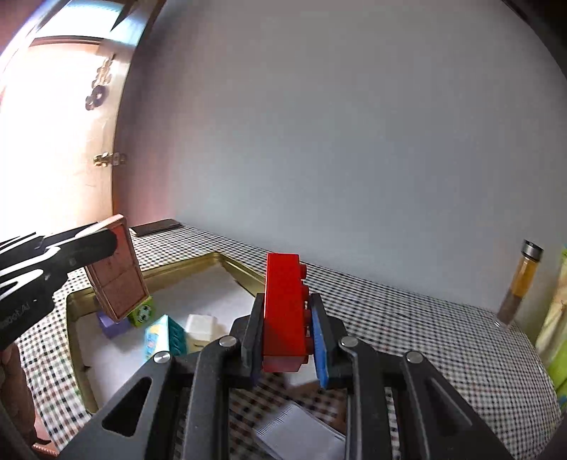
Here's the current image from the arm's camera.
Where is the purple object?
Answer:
The purple object is inside the tray with the white interior.
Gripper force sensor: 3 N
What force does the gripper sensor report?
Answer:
3 N
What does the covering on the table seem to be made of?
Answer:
Woven fabric
In this picture, how far from the camera is the teal carton seen at (162, 335)? [inches]
Answer:
Roughly 7.0 in from the viewpoint.
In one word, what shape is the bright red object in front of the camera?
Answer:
Rectangular
For the log: distance between the teal carton seen at (162, 335) and the red toy brick seen at (283, 308)? [inches]
Answer:
Straight line: 6.2 in.
What's the distance to the green football cube seen at (141, 311) from the camera position? [inches]
Answer:
Looks like 8.8 in.
